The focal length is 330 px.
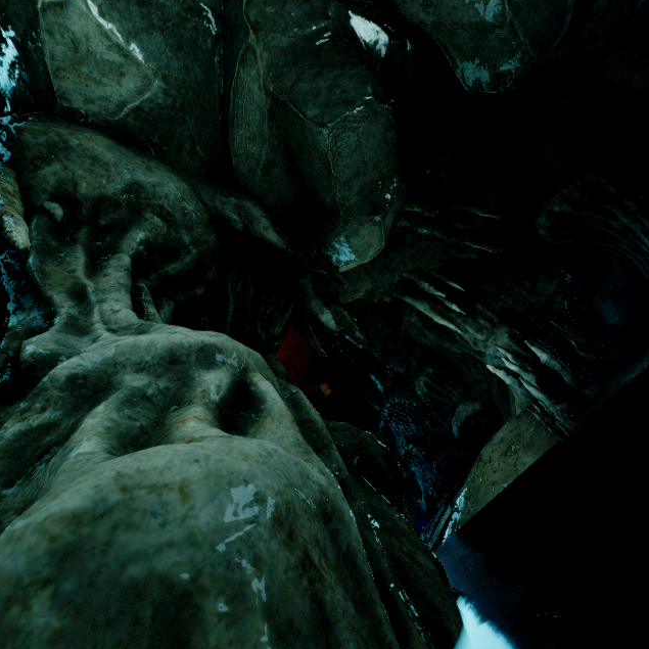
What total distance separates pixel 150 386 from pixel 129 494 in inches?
31.1

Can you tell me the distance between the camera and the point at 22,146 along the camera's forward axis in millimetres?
2828

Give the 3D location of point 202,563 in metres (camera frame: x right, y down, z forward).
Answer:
(-0.28, 0.55, 0.76)

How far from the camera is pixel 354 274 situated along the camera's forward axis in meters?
8.44

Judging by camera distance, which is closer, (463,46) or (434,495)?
(463,46)

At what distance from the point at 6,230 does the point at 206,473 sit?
2308mm

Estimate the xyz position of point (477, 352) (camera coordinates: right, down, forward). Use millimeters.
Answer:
(4132, 739, 8830)

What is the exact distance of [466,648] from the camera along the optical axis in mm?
1679

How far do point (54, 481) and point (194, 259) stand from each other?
3.10 m

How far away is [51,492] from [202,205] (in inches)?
140

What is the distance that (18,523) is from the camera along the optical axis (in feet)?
2.39

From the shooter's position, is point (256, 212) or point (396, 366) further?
point (396, 366)

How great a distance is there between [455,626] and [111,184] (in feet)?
13.7

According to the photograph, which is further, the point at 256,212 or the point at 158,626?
the point at 256,212

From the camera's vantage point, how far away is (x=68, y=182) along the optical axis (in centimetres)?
291

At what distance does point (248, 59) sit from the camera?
12.8 ft

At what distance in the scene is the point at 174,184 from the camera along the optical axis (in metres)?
3.49

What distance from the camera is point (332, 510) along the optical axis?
1200 millimetres

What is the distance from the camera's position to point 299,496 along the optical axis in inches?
43.0

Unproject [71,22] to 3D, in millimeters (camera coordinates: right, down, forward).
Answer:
(-2208, -2627, 2838)

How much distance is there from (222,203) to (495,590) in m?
7.08

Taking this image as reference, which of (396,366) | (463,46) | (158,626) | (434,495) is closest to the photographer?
(158,626)

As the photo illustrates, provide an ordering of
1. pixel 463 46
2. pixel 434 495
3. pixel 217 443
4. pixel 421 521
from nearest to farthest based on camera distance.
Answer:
pixel 217 443
pixel 463 46
pixel 434 495
pixel 421 521
